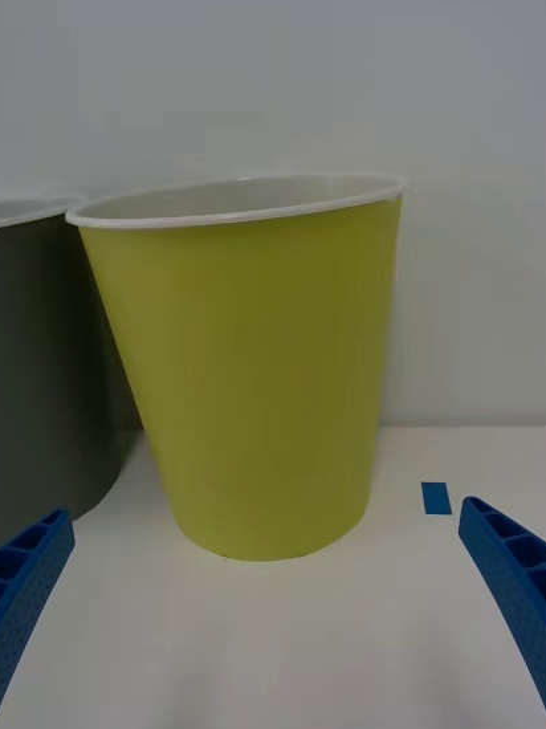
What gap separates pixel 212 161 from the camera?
0.402 m

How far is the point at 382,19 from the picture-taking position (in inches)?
13.83

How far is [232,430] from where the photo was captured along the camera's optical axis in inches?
11.91

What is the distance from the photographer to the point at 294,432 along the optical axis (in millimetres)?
306

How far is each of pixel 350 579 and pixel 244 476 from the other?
0.315ft

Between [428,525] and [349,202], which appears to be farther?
[428,525]

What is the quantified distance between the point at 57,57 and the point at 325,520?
38.6 cm

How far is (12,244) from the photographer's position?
0.987 ft

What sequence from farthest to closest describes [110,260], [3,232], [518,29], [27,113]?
1. [27,113]
2. [518,29]
3. [3,232]
4. [110,260]

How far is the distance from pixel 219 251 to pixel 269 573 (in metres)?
0.214

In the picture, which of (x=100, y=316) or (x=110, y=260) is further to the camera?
(x=100, y=316)

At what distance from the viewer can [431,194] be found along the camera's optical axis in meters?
0.393

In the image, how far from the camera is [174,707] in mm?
262

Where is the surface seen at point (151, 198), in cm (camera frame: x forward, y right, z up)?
(38.8, -9.1, 12.5)

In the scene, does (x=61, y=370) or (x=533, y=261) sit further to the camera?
(x=533, y=261)

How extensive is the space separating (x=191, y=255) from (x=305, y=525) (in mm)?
193

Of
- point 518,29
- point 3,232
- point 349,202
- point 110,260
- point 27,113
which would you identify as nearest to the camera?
point 349,202

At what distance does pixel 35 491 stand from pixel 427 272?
342 millimetres

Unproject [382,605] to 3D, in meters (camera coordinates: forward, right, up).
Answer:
(0.309, 0.065, -0.144)

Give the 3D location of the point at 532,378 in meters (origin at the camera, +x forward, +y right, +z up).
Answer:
(0.457, 0.228, -0.012)

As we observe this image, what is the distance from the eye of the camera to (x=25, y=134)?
1.320ft

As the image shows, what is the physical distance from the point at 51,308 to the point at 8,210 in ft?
0.482

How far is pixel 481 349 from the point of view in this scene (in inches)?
17.65
